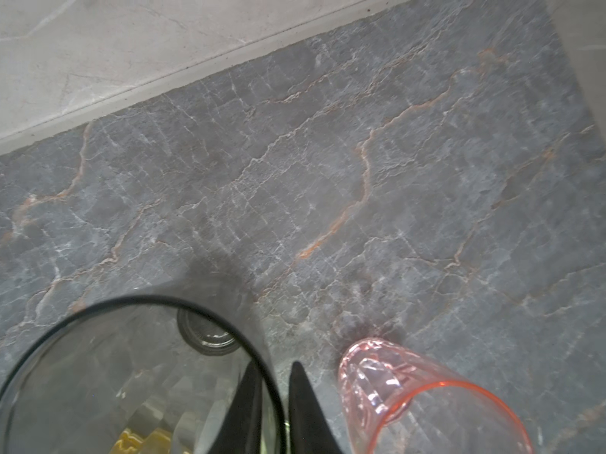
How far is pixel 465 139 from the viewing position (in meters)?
0.240

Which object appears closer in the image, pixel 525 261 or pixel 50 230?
pixel 50 230

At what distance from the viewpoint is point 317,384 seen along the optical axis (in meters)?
0.212

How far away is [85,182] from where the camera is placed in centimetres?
19.6

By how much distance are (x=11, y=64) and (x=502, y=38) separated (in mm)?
393

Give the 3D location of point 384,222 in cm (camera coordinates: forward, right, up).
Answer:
(22.7, 6.8, 0.4)

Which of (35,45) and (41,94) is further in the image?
(41,94)

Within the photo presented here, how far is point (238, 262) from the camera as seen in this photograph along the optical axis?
0.209m

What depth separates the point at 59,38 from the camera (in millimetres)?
155

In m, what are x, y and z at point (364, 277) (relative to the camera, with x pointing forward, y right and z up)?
(0.222, 0.050, -0.040)

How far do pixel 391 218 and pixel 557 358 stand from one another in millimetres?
180

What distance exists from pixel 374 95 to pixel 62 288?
304mm

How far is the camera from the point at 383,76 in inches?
9.20

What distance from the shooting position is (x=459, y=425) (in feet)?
0.742

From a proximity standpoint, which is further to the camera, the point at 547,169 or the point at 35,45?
the point at 547,169

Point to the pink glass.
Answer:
(420, 401)

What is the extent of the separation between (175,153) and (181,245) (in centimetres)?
7.3

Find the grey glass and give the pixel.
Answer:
(117, 377)

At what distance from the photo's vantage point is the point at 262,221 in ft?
0.699
